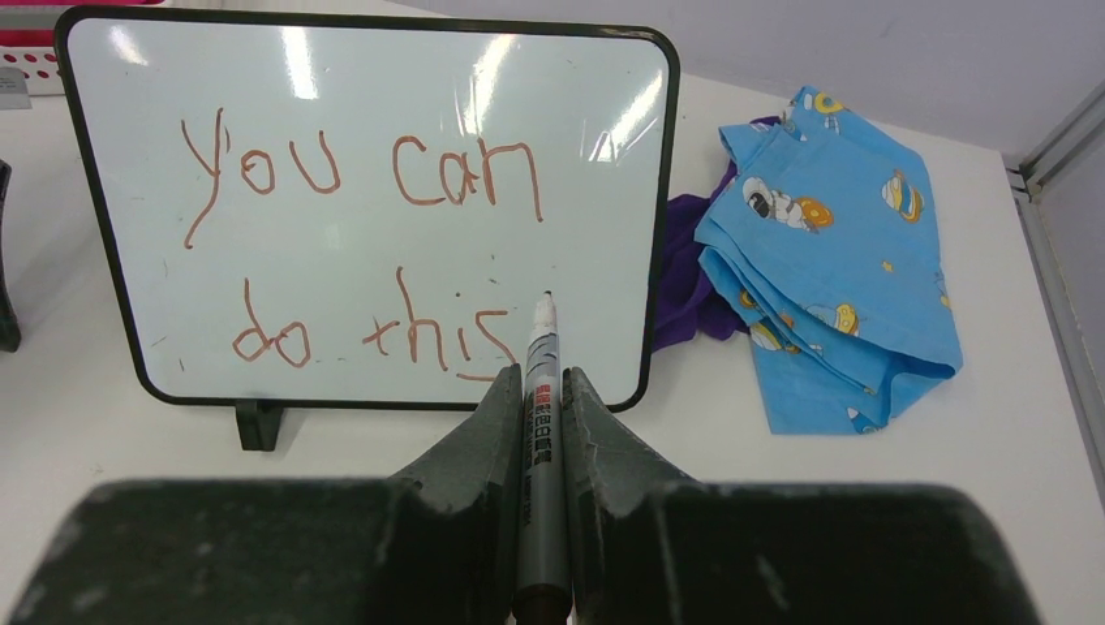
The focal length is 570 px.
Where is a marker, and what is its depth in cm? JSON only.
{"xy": [542, 589], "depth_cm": 8.0}
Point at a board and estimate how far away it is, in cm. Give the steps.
Position in the image: (366, 175)
Edge pixels: (94, 203), (661, 224)
Size in the image = √((661 - 94)² + (224 - 203)²) = 567 px
Physical size ≈ 29.6 cm
Depth = focal length × physical size / size in the image = 570 × 29.6 / 567 = 29.8 cm
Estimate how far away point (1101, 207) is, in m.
0.518
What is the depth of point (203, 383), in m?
0.327
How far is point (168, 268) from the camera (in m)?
0.303
